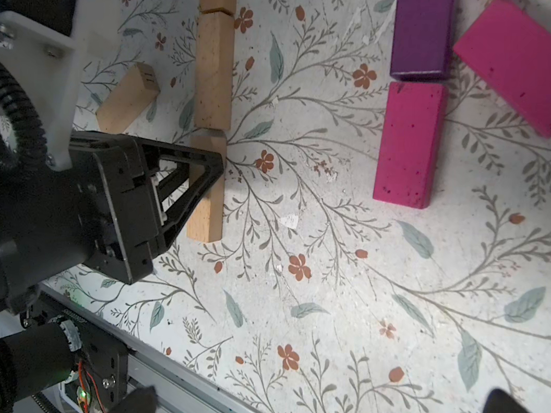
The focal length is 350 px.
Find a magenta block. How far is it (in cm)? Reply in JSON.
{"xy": [415, 103], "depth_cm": 18.2}
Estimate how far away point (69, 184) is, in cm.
17.2
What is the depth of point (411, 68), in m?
0.182
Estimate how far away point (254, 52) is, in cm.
25.1
